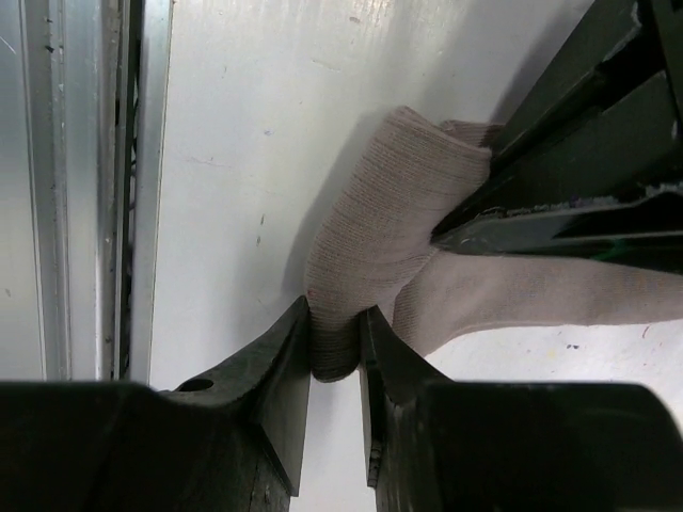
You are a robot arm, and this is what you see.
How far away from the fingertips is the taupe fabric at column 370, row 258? approx. 26 millimetres
